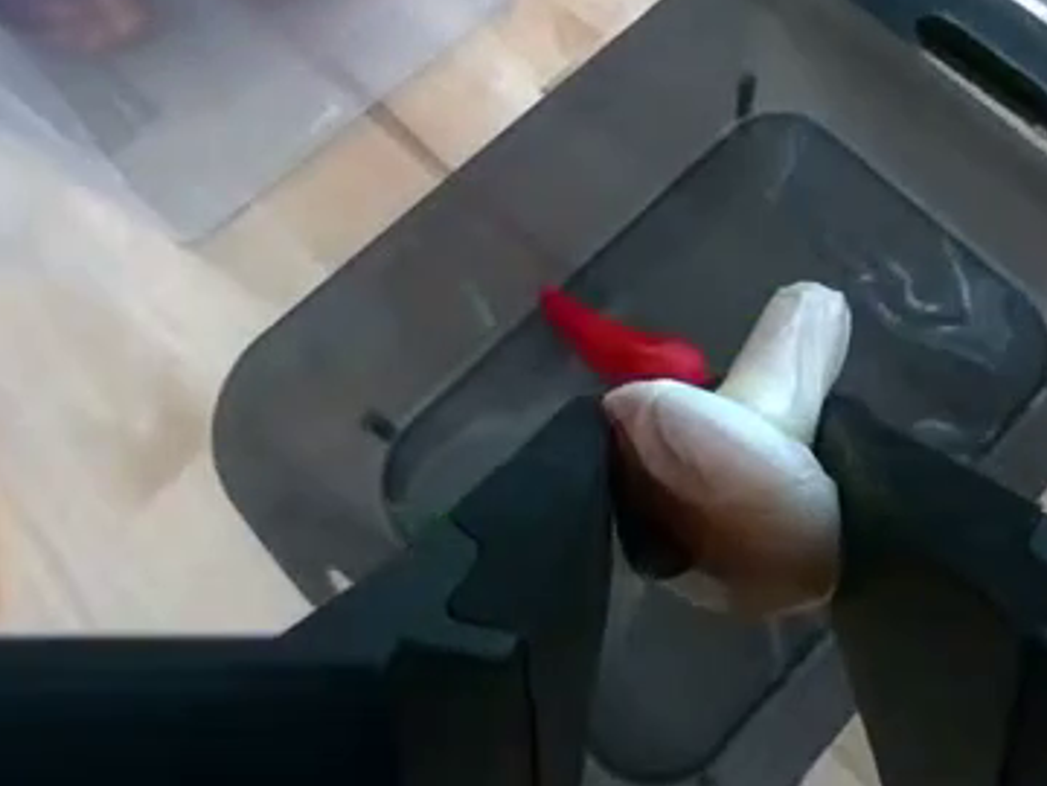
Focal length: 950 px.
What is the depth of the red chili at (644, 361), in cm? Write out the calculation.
Actual span ≈ 4.7 cm
Opposite edges: (547, 321), (698, 383)
Apparent span = √((698 - 547)² + (383 - 321)²) = 163 px
Distance = focal length × actual span / apparent span = 950 × 4.7 / 163 = 27.4 cm
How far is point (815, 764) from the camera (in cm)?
23.5
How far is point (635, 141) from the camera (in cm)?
25.3
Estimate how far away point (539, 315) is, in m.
0.274
